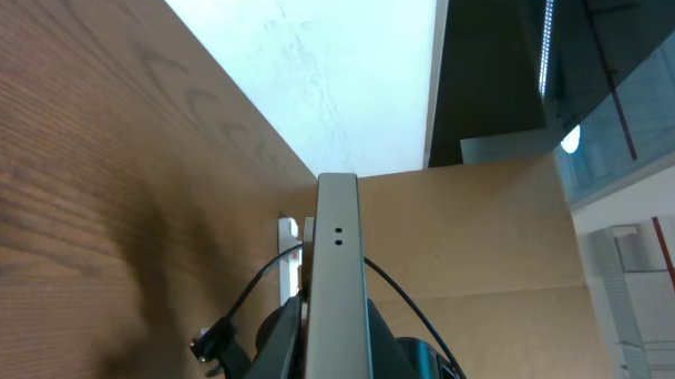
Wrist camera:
Of pixel [427, 251] and the phone located at [338, 279], the one nearer the lens is the phone located at [338, 279].
Seen from the camera, pixel [607, 176] lies at a depth of 2774 mm.
Relative to pixel [42, 247], pixel [600, 274] is further back by 2756 mm.
In the depth comparison of pixel [235, 92] and pixel [172, 272], the closer one is pixel [172, 272].
